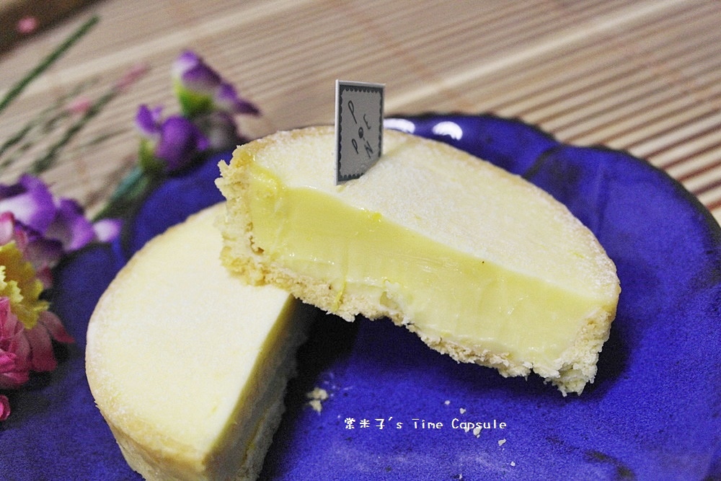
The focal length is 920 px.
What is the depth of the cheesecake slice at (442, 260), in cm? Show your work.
Endpoints: (218, 166), (615, 314)
Physical size ≈ 8.8 cm
Apparent size = sqrt((615 - 218)^2 + (314 - 166)^2) = 424 px
Distance = focal length * physical size / apparent size = 920 * 8.8 / 424 = 19.1 cm
